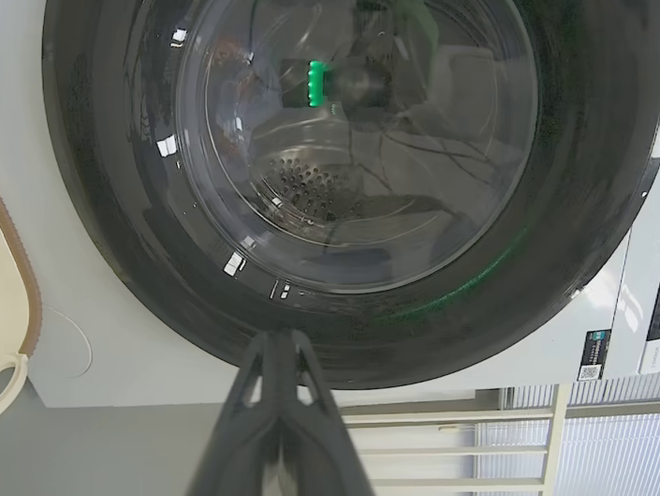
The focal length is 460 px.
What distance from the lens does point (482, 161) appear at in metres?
0.40

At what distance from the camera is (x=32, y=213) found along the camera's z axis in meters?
0.41

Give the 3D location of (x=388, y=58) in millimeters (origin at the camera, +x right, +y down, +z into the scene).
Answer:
(47, -156, 384)

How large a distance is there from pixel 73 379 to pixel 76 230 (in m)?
0.20

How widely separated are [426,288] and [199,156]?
234 mm

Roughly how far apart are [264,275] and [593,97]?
0.29 metres

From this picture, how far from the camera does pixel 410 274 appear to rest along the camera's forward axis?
41.3 cm

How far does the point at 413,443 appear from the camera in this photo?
164.3 centimetres

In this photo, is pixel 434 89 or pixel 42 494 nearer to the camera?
pixel 434 89

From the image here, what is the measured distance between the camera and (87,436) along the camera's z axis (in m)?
0.64

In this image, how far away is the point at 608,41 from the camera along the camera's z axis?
311 millimetres

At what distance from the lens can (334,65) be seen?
0.39 meters

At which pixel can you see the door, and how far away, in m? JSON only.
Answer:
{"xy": [593, 169], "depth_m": 0.343}

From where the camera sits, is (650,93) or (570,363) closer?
(650,93)

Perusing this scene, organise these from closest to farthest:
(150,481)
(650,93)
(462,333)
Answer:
(650,93) → (462,333) → (150,481)

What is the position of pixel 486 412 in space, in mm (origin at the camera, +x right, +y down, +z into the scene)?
(507, 537, 1513)

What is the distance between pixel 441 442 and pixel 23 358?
1501 millimetres

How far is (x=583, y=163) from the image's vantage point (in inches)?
13.57
